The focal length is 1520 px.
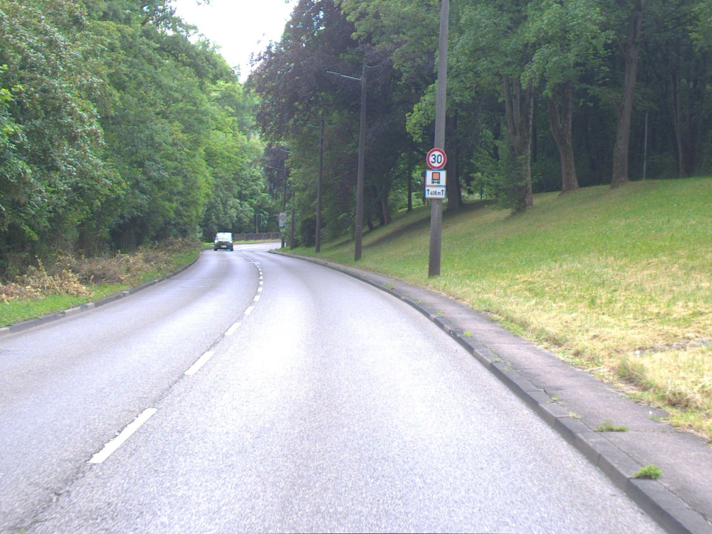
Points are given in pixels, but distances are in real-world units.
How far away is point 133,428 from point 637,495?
4542mm

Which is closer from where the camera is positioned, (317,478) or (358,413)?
(317,478)

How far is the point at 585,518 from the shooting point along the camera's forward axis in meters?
8.35

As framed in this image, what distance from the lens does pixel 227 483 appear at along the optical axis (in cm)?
943

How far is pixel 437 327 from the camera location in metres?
24.5

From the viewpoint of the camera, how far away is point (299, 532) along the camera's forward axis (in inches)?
309

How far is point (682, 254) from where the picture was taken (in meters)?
31.0

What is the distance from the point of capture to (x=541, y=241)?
4803 centimetres

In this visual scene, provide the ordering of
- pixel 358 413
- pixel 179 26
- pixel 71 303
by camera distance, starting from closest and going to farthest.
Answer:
1. pixel 358 413
2. pixel 71 303
3. pixel 179 26

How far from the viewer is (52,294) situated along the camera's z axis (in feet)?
99.8

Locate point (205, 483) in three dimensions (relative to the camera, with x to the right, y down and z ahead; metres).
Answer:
(-0.93, 1.33, 9.46)

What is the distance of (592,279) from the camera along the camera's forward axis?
3134cm

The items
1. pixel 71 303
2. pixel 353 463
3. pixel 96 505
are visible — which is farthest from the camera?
pixel 71 303

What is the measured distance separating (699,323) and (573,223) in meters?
32.7

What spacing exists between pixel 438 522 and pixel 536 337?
44.1ft

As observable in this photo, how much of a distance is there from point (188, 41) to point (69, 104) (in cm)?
3298

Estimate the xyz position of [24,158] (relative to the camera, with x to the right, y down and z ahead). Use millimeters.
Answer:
(-6782, -2210, 31278)

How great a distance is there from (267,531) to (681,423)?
4726 millimetres

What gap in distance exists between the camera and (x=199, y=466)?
1011 cm

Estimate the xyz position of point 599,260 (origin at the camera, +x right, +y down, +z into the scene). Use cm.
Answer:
(556, -14, 3469)

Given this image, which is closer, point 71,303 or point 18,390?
point 18,390

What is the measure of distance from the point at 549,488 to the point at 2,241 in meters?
30.2
